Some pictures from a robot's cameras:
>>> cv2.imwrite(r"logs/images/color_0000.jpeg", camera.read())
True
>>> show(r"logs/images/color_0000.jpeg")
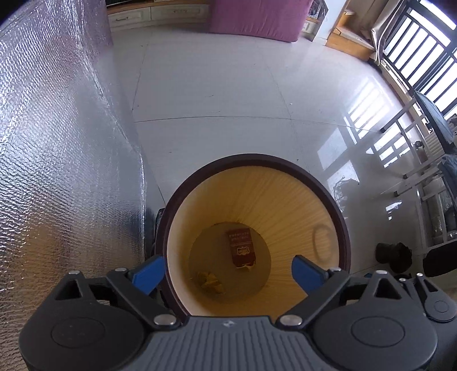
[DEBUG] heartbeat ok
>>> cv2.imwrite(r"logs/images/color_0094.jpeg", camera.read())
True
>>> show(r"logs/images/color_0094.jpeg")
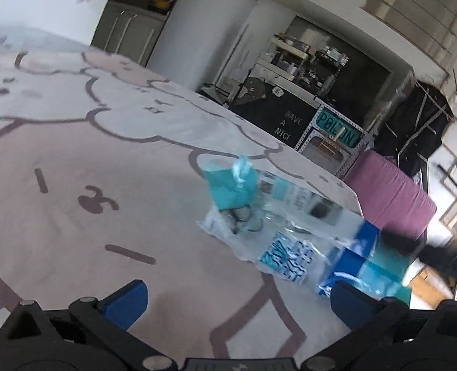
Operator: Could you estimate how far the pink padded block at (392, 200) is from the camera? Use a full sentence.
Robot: The estimated depth of the pink padded block at (392, 200) from the camera is 173.4 cm.
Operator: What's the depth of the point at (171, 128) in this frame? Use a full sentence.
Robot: The point at (171, 128) lies at roughly 41.9 cm from the camera.
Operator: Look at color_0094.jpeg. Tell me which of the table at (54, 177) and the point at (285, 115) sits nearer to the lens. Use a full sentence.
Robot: Of the two, the table at (54, 177) and the point at (285, 115), the one nearest the camera is the table at (54, 177).
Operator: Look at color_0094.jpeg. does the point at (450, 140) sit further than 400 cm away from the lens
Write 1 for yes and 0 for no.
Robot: 0
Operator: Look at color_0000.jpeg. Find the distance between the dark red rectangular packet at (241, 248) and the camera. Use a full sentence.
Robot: The camera is separated from the dark red rectangular packet at (241, 248) by 46.9 cm.
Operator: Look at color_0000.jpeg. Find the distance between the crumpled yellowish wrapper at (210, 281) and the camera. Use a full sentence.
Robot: The crumpled yellowish wrapper at (210, 281) has a depth from the camera of 44.6 cm.
